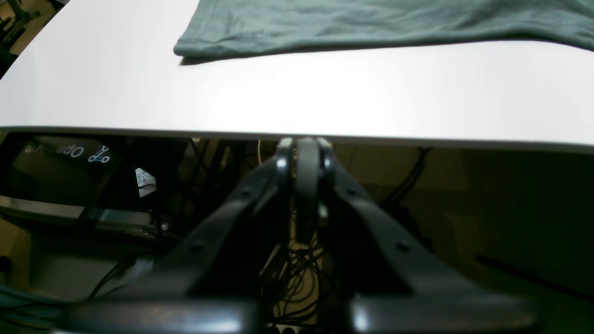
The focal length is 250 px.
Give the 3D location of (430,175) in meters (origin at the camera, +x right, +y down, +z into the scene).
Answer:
(0.493, 0.022, 0.968)

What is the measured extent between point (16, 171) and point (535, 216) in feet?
5.57

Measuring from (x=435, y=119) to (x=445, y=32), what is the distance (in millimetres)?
73

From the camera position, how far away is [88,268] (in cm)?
101.4

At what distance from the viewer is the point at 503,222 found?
2.731 feet

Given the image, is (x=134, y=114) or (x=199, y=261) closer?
(x=199, y=261)

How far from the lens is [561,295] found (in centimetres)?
71.0

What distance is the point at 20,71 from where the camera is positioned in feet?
0.78

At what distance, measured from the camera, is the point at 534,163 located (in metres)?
0.92

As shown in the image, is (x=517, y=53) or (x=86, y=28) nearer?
(x=517, y=53)

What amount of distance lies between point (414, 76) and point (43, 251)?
157.1 centimetres

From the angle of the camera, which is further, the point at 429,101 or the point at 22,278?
the point at 22,278

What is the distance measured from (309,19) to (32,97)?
0.24 metres

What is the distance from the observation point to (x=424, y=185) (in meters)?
0.95

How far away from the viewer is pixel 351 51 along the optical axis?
175 millimetres

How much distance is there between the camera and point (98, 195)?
656mm

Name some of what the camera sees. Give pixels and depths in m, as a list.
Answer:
- tabletop (297, 93): 0.161 m

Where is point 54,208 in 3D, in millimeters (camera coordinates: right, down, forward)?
(-686, 107, 687)
